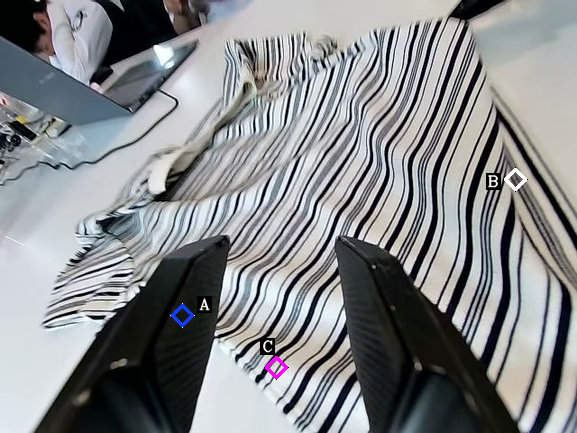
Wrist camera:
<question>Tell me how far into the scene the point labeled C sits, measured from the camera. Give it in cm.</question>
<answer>Approximately 15.1 centimetres.</answer>
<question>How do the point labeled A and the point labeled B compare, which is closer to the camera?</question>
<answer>The point labeled A.</answer>
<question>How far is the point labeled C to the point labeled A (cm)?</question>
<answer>Approximately 10.4 centimetres.</answer>
